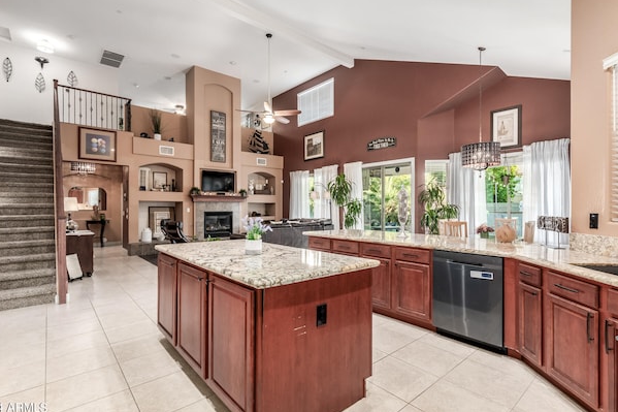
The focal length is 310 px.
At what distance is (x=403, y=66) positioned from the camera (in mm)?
7647

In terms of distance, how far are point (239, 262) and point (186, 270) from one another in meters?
0.58

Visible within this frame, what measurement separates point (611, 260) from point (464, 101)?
230 inches

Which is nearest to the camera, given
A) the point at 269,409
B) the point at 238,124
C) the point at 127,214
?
the point at 269,409

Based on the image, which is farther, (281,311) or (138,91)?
(138,91)

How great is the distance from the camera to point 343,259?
7.01ft

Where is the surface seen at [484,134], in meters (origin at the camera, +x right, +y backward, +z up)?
(3.86, -6.81, 1.57)

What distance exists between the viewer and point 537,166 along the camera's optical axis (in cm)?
596

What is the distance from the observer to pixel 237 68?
31.5 ft

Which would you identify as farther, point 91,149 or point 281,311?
point 91,149

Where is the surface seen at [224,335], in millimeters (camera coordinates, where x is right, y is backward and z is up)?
(-509, -1834, -775)

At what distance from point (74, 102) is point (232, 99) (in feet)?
14.9

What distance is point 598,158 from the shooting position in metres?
2.54

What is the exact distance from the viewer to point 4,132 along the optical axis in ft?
19.9

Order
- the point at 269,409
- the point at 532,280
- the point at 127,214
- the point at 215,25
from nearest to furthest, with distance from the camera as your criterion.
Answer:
the point at 269,409 < the point at 532,280 < the point at 215,25 < the point at 127,214

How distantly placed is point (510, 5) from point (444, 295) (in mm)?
3263

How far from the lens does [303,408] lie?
5.73 ft

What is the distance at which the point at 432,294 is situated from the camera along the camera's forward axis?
3.09 metres

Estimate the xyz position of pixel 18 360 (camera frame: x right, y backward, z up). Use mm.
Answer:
(-2444, -2540, -1300)

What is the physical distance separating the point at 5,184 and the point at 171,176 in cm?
497

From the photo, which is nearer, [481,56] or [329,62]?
[481,56]

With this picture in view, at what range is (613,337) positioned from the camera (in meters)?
1.79

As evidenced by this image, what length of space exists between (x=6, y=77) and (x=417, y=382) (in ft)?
38.3
